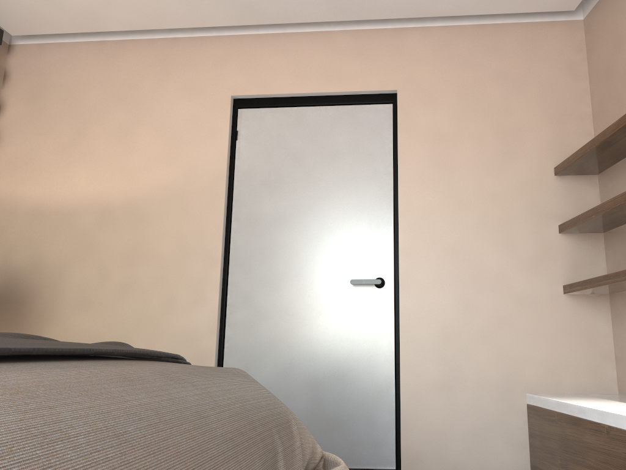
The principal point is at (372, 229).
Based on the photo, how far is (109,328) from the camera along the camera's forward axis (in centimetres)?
299

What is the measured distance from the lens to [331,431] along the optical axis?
283cm

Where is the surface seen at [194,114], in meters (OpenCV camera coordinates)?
(-1.07, -0.69, 3.23)

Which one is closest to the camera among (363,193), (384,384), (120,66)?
(384,384)

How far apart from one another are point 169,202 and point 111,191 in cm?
36

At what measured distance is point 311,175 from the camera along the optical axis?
3.14 m

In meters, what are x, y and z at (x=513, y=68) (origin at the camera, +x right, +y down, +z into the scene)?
(0.83, -0.94, 3.13)

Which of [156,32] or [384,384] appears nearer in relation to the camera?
[384,384]

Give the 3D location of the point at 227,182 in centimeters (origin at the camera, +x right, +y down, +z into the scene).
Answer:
(-85, -27, 314)

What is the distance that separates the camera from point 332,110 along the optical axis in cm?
322

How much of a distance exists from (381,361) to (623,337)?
1233 mm

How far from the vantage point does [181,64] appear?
3.31 metres

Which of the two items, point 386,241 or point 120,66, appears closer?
point 386,241

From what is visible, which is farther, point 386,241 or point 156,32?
point 156,32

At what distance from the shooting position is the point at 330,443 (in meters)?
2.82

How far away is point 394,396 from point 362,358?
0.85 feet

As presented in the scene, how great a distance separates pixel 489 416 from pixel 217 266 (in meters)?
1.67

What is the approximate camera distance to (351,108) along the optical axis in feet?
10.5

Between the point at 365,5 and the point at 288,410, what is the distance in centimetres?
247

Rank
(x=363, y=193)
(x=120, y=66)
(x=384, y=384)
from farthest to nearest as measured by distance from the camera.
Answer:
(x=120, y=66)
(x=363, y=193)
(x=384, y=384)

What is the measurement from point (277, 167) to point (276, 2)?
0.92 meters

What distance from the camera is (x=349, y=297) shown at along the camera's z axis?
2974mm

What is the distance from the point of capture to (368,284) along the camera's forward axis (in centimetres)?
298
